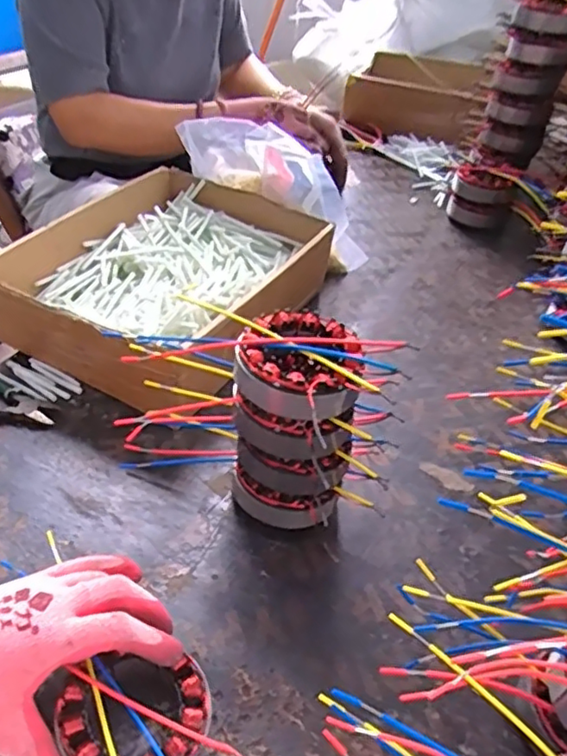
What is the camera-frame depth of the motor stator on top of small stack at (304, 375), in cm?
42.1
